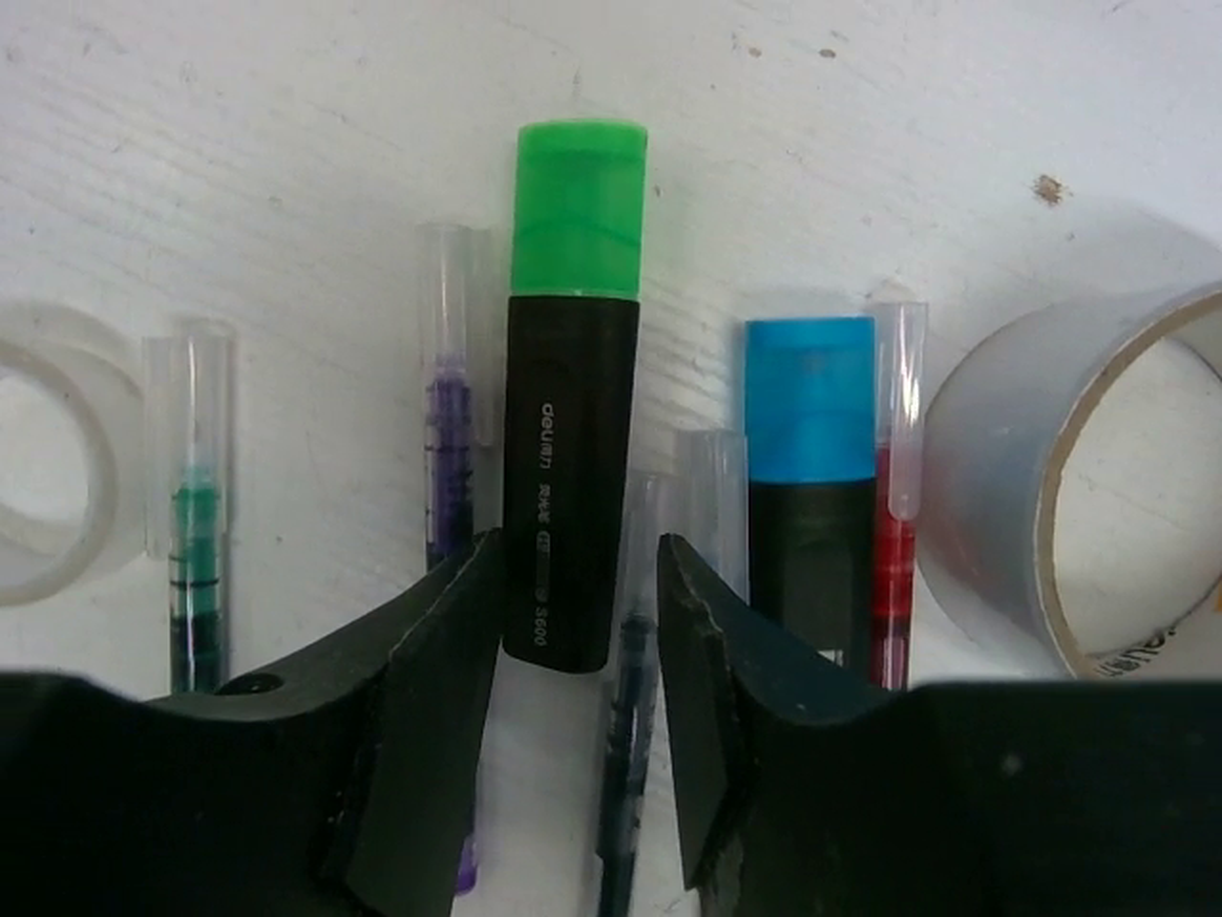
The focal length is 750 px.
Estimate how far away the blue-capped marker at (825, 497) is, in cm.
15.1
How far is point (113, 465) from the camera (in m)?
0.151
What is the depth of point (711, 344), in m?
0.158
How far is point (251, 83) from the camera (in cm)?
14.7
